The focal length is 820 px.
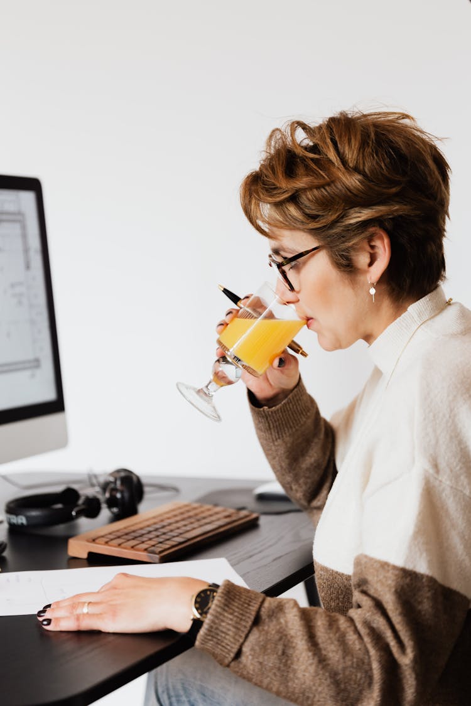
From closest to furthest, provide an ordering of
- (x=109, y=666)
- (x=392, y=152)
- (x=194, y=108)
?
1. (x=109, y=666)
2. (x=392, y=152)
3. (x=194, y=108)

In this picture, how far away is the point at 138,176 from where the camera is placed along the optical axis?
87.0 inches

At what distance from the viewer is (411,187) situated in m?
1.15

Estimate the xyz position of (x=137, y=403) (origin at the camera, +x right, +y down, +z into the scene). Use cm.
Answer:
(-28, 14, 231)

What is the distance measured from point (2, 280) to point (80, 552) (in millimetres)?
536

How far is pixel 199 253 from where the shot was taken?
2.13m

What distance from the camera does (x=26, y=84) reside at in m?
2.29

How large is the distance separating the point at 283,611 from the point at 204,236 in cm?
134

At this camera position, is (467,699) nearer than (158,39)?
Yes

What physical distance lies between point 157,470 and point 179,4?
1245mm

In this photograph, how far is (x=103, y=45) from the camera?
221cm

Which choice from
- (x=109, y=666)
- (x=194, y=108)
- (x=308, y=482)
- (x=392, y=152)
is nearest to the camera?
(x=109, y=666)

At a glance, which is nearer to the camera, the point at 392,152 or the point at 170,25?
the point at 392,152

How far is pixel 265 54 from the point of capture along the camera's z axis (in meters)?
1.94

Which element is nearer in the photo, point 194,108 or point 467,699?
point 467,699

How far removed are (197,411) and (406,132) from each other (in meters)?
1.19

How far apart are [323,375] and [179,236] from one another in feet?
1.79

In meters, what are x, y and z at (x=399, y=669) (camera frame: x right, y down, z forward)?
(0.18, 0.34, 0.88)

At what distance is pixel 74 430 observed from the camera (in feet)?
8.00

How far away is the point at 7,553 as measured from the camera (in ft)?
4.24

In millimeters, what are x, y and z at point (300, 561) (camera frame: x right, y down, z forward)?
(97, 311, 1217)

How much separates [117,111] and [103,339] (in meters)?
0.63

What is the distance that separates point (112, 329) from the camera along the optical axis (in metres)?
2.31
